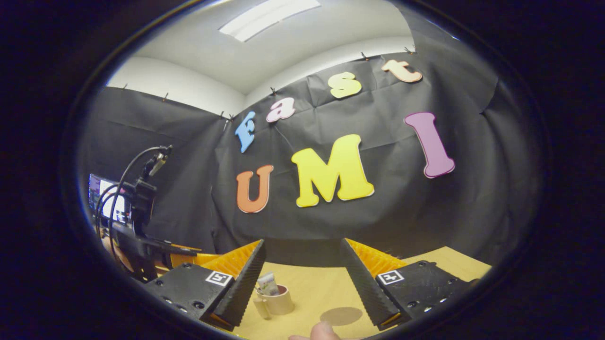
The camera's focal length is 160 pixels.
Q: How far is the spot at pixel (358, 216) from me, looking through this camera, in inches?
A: 20.4 inches
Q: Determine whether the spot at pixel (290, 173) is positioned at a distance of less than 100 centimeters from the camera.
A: yes
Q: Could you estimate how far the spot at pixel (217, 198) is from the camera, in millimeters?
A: 980 millimeters
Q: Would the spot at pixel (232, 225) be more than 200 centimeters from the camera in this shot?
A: no
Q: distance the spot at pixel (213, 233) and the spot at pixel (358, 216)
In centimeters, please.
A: 103.4 centimeters
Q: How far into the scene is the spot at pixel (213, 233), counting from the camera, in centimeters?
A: 92.3 centimeters
